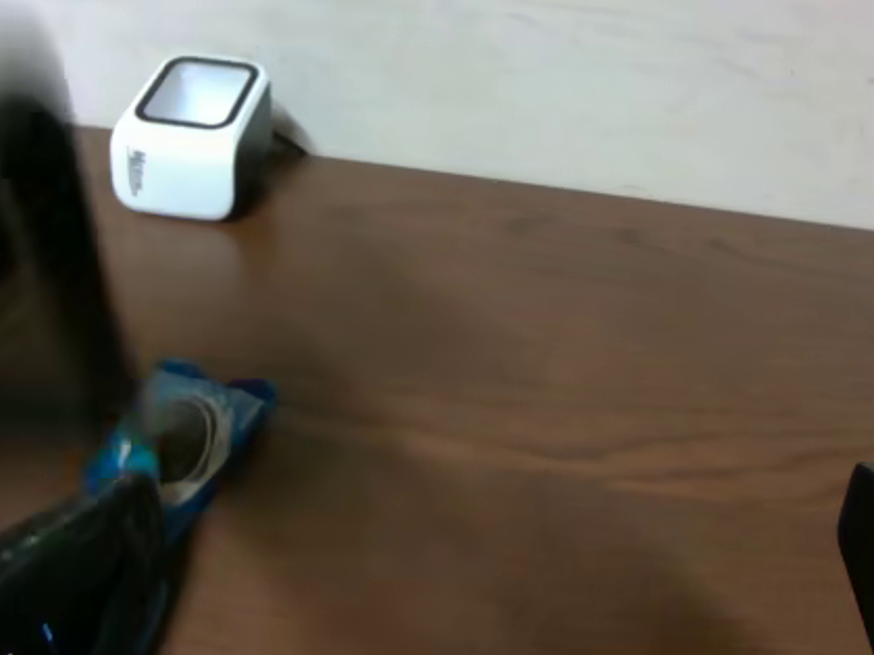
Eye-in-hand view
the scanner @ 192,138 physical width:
4 inches
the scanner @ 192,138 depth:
18 inches
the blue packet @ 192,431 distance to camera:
11 inches
